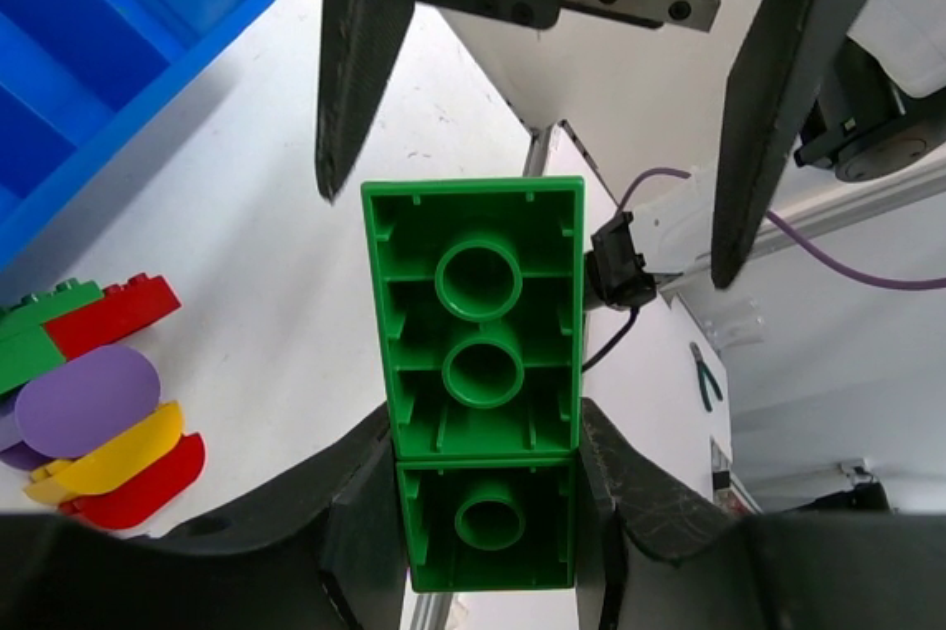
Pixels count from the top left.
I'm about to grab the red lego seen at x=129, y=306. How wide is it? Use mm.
Approx. 22 mm.
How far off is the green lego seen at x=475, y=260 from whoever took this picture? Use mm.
Approx. 113 mm.
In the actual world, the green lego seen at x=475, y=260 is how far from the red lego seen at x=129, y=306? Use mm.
Approx. 269 mm.
